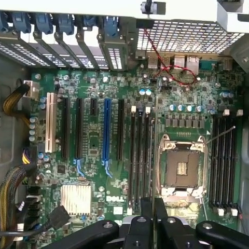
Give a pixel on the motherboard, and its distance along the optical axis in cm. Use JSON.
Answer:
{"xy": [94, 145], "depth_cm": 31.1}

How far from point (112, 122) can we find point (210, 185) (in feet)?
0.58

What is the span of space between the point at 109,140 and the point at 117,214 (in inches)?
4.53

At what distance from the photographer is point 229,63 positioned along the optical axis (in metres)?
0.28

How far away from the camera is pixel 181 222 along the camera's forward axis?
0.348 feet

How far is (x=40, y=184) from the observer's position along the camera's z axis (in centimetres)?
31.3

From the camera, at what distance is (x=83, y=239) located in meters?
0.09

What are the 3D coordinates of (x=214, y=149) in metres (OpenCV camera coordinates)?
(0.136, 0.037, 0.302)

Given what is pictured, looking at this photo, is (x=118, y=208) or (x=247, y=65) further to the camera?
(x=118, y=208)

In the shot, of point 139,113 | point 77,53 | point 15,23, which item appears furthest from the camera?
point 139,113

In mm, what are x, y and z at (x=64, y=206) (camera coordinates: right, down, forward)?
(-88, 120, 301)

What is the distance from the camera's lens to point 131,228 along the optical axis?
0.10m

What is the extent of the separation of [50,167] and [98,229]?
238 mm

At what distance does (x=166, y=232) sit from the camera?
0.10 m

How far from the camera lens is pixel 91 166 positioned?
12.26 inches

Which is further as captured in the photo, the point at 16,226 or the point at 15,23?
the point at 16,226

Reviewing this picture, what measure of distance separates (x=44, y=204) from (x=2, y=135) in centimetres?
12.3

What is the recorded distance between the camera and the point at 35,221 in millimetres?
301
